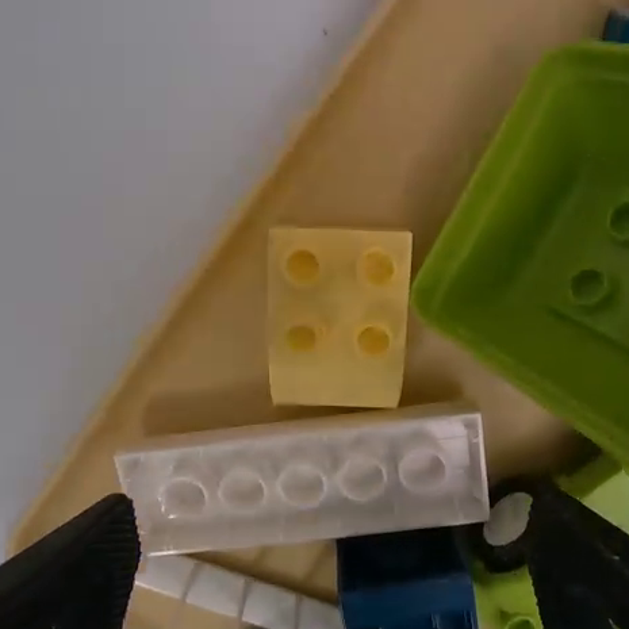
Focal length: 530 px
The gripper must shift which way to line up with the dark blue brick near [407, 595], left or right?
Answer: right
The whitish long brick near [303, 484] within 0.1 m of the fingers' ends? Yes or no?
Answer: Yes
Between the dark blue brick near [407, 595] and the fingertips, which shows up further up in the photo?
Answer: The fingertips
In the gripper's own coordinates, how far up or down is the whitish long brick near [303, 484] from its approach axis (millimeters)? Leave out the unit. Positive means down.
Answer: 26
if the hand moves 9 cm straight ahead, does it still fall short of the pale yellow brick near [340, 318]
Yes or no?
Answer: No
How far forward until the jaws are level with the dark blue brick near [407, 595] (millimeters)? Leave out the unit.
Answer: 17
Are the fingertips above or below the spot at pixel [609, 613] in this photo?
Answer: Above
